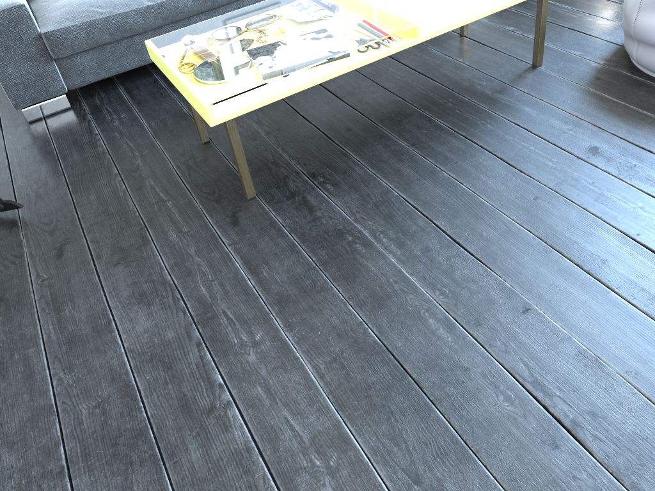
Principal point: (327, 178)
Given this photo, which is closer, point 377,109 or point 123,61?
point 377,109

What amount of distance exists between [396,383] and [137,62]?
6.30ft

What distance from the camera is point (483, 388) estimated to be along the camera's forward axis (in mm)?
1163

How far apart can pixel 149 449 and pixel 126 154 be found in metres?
1.21

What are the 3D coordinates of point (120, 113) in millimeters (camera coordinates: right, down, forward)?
(-877, -275, 2386)

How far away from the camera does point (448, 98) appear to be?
211 cm

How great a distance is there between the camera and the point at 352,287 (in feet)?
4.69

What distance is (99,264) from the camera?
5.38 ft

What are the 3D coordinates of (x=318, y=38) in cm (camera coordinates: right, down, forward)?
(-18, -274, 1097)

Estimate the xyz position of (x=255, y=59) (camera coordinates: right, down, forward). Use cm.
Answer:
(-141, -234, 1104)

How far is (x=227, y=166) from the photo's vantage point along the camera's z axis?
1.95m

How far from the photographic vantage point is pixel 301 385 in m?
1.23

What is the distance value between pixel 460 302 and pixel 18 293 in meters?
1.22

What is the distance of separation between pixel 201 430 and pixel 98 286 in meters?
0.58

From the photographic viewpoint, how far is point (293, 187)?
1805 mm

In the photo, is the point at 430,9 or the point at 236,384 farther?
the point at 430,9

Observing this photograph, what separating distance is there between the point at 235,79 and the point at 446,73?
9.15 metres

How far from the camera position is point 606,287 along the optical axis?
1.33 meters

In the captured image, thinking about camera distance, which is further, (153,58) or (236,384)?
(153,58)

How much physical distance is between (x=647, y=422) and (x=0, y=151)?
7.69ft

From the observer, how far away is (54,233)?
1.79 metres

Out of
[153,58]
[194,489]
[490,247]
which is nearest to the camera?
[194,489]

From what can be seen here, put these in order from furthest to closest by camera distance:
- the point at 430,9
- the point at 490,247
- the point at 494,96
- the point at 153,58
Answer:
1. the point at 430,9
2. the point at 494,96
3. the point at 153,58
4. the point at 490,247
